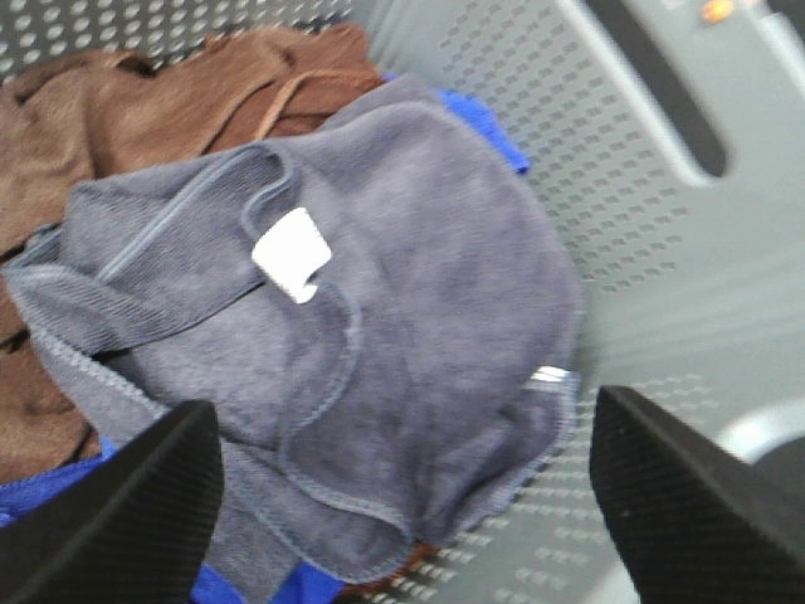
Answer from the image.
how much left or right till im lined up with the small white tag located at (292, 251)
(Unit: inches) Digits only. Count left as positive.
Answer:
1.4
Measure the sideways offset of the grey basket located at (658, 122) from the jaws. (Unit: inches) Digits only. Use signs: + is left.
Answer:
-4.7
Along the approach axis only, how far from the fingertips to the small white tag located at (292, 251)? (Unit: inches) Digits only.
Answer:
4.0
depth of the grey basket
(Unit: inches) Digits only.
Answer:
11.2
